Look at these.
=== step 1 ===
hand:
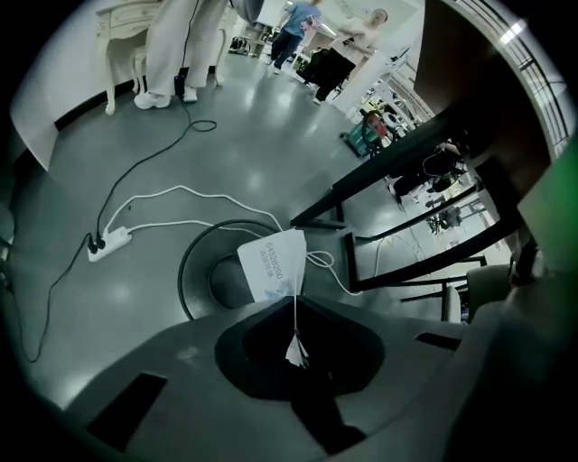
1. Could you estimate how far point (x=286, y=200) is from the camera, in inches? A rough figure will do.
27
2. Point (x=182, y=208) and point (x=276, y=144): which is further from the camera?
point (x=276, y=144)
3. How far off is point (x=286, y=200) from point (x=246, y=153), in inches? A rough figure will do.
14
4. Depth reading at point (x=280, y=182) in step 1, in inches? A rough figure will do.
28
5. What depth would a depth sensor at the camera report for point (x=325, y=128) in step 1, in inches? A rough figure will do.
49
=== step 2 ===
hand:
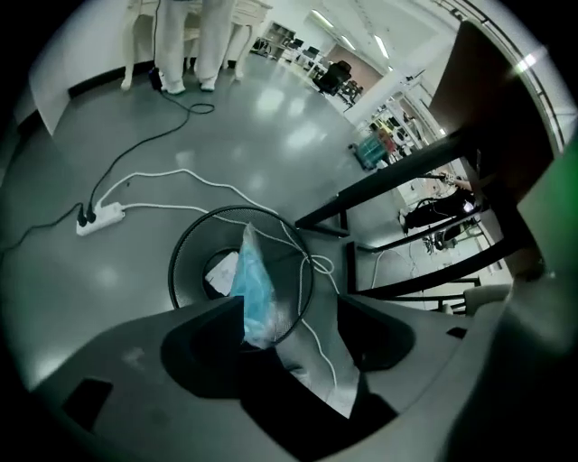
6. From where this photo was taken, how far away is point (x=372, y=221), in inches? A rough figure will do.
42
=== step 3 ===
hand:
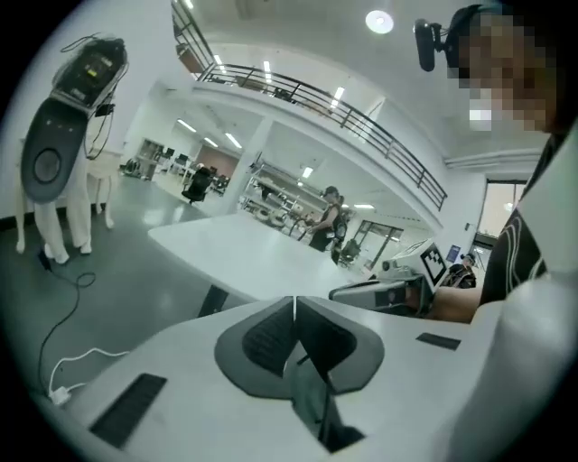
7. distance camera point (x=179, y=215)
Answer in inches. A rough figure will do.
77
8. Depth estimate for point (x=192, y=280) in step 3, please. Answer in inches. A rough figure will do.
40
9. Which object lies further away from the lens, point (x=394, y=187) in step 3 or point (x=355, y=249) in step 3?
point (x=355, y=249) in step 3
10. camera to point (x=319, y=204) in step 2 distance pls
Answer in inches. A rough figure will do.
30
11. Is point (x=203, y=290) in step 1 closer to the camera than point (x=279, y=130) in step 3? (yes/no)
yes
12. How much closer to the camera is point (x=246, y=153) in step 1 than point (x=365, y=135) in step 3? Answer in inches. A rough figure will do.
76
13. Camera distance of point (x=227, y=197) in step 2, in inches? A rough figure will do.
20
